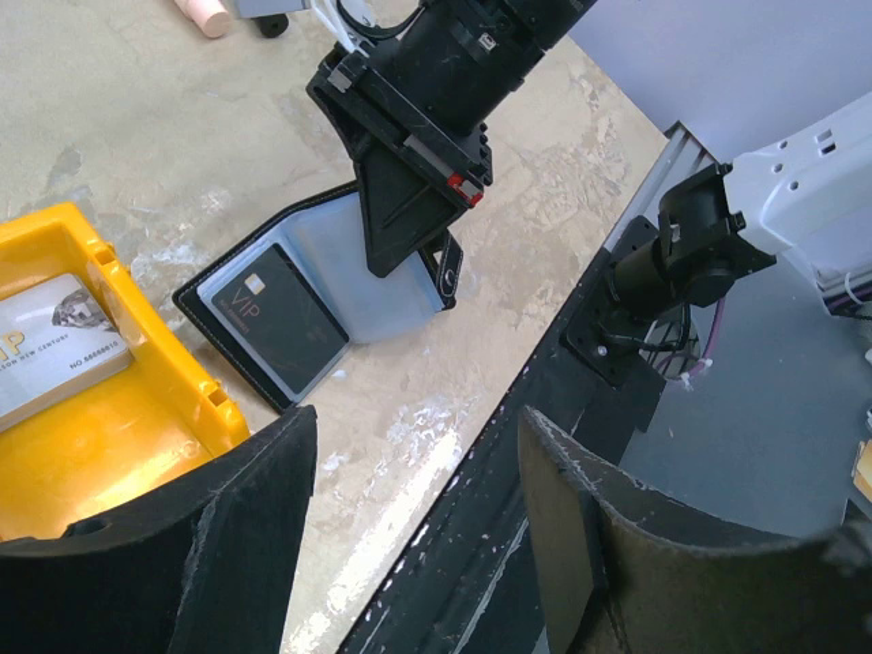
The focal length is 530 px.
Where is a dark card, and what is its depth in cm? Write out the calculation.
Pixel: (270, 303)
Edge pixels: (242, 271), (327, 365)
Size in pixels = √((327 - 242)² + (365 - 271)²) = 127 px
Actual size ≈ 8.3 cm
Depth = focal length · actual size / size in pixels = 530 · 8.3 / 127 = 34.6 cm
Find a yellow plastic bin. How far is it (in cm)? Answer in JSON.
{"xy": [158, 418], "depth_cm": 30.9}
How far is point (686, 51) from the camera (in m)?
0.61
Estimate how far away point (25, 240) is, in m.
0.25
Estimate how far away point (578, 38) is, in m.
0.65
